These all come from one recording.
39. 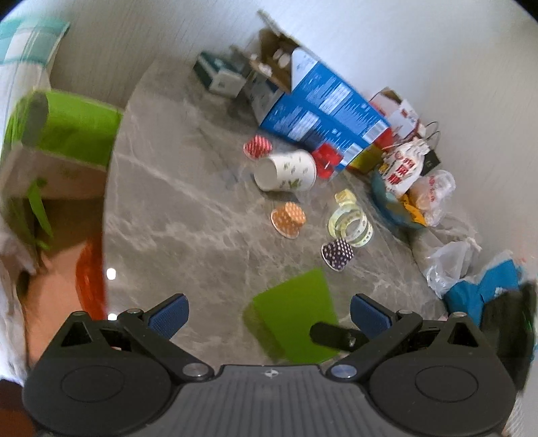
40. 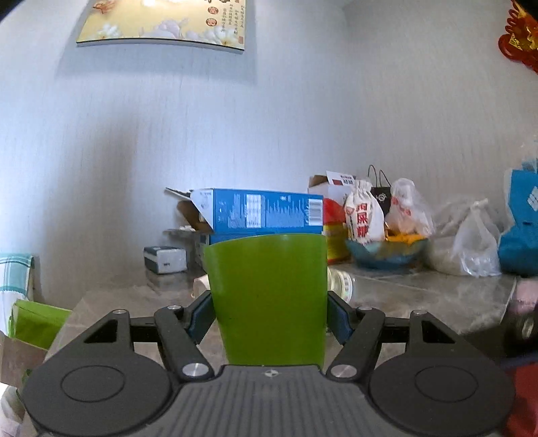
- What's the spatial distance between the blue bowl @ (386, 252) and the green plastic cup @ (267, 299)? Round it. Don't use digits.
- fifty-one centimetres
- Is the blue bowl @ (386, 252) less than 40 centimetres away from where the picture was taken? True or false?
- false
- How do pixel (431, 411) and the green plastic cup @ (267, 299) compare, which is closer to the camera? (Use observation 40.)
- pixel (431, 411)
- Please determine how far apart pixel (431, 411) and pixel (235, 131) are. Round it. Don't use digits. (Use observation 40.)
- eighty-eight centimetres
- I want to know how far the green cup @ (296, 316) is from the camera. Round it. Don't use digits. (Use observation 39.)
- twenty-one centimetres
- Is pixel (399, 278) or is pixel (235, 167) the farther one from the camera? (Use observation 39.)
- pixel (399, 278)
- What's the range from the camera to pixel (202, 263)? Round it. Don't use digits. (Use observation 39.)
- twenty-three centimetres
